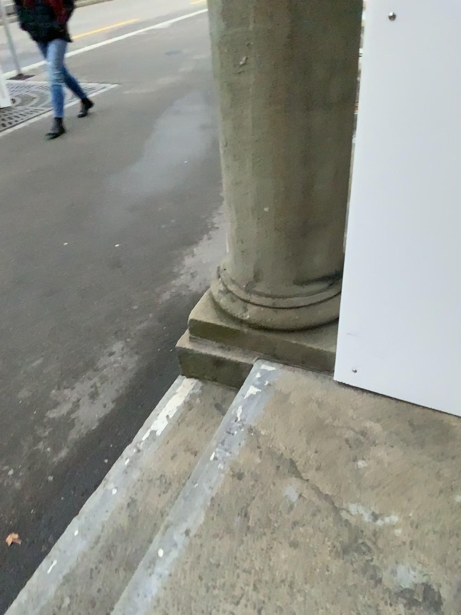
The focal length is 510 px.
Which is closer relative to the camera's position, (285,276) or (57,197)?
(285,276)

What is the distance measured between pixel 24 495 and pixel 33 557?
250 mm

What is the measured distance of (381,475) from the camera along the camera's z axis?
1403mm

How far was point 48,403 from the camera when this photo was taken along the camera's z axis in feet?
6.68

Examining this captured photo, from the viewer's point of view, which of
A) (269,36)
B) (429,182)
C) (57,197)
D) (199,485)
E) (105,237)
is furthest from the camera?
(57,197)

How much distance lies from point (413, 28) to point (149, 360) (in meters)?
1.59

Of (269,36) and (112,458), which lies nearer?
(269,36)

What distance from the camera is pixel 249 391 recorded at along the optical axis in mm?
1699

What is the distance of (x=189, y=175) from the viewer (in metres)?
3.93

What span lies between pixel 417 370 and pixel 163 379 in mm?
1005

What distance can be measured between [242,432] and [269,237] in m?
0.61

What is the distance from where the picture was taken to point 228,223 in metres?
1.68

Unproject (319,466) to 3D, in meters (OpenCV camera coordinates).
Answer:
(0.26, 0.47, 1.45)

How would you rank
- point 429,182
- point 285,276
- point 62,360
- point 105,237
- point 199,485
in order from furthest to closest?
point 105,237 → point 62,360 → point 285,276 → point 199,485 → point 429,182

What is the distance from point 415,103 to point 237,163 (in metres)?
0.56

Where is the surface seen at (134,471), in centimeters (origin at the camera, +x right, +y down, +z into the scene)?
(-31, 56, 167)

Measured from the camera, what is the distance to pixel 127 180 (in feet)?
12.9

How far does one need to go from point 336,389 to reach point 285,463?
34cm

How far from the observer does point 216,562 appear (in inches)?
49.4

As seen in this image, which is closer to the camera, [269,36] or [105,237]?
[269,36]

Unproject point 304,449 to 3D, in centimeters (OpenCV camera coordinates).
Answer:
(22, 44, 150)

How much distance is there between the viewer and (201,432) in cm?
177

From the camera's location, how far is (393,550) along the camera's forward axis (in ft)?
4.07
